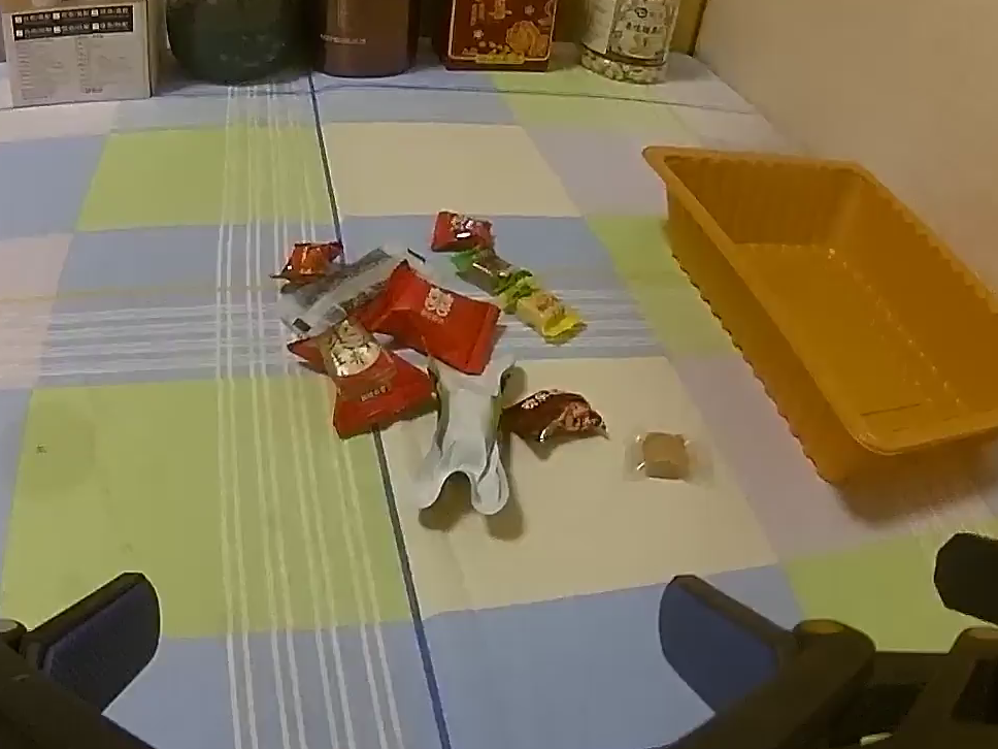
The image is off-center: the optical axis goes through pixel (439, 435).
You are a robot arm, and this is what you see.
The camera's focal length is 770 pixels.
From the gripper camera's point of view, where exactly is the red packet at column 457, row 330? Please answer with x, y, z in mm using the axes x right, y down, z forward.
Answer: (25, -34, 402)
